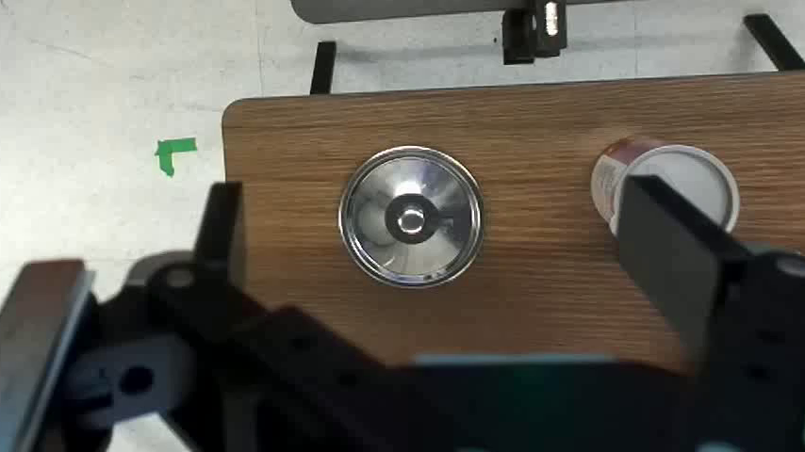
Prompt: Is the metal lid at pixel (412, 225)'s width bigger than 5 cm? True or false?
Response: True.

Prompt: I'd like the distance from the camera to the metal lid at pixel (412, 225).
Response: 48.3 cm.

